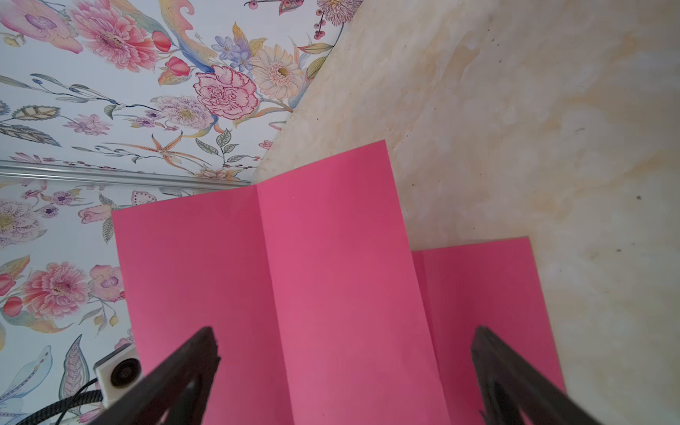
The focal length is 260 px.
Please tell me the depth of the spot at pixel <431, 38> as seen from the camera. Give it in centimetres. Roughly 28.8 cm
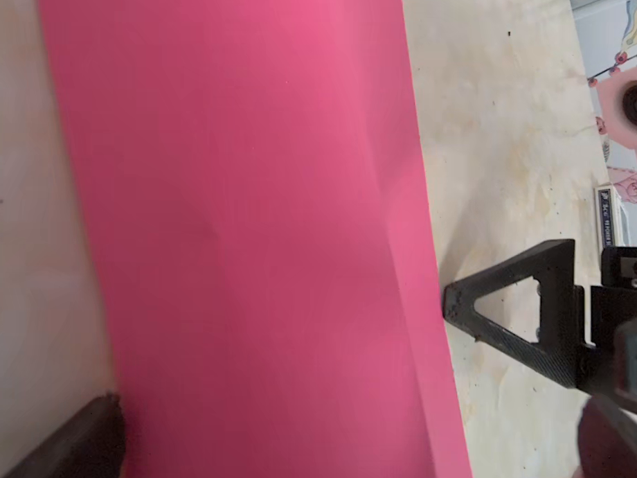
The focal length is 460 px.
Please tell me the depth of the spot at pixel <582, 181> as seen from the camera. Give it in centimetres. Roughly 44.9 cm
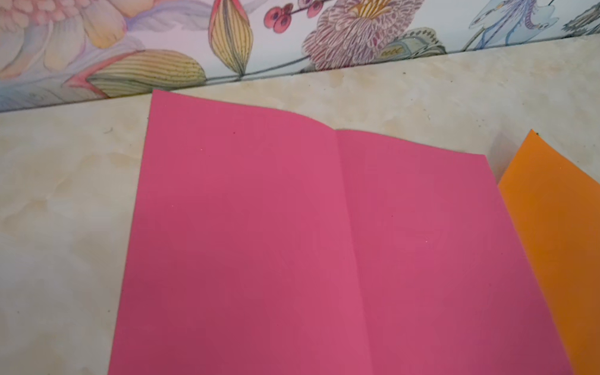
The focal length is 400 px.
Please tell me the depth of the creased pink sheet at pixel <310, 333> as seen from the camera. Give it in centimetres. Roughly 16.5 cm
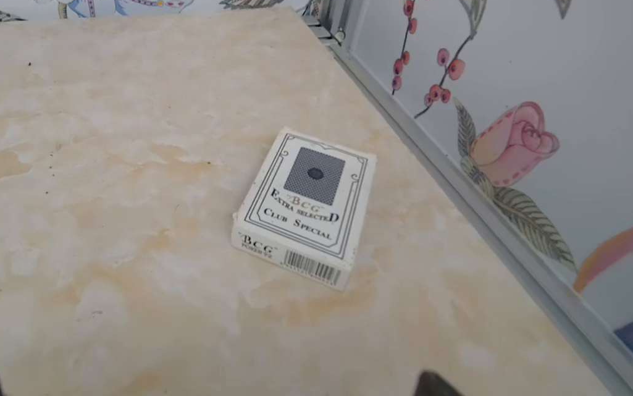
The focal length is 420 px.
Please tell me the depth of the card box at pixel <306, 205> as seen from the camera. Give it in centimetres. Roughly 24.6 cm
